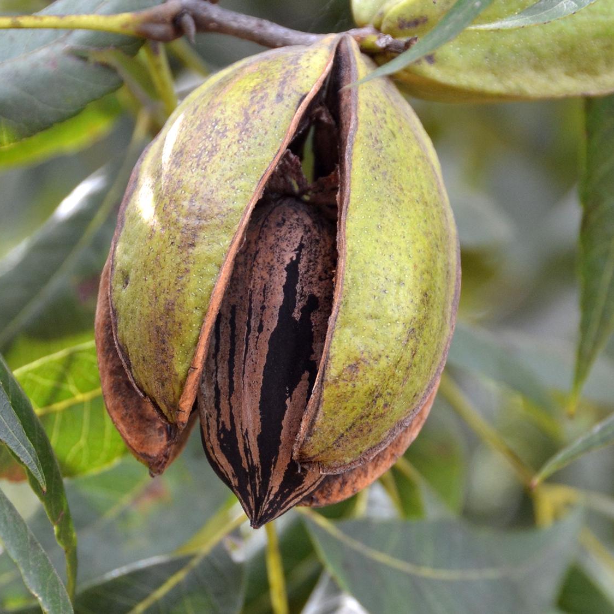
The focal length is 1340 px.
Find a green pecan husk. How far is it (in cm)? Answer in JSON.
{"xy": [282, 281], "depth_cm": 14.4}
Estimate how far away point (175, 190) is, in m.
0.138
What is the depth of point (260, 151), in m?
0.138
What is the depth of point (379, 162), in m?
0.138
